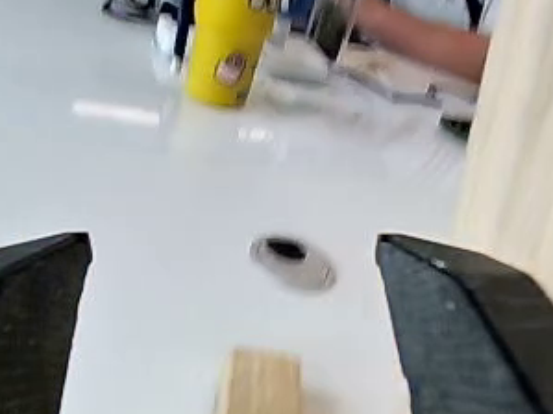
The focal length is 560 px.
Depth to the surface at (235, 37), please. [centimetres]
Its depth is about 53.0 centimetres.
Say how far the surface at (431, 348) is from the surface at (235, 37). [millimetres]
Looks like 489 millimetres.
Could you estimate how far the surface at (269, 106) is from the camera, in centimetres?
Looks like 59.1 centimetres.
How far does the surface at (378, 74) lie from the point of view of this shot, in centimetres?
84.7 centimetres from the camera.
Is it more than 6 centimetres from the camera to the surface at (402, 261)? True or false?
True.
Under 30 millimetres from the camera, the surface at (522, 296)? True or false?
False.
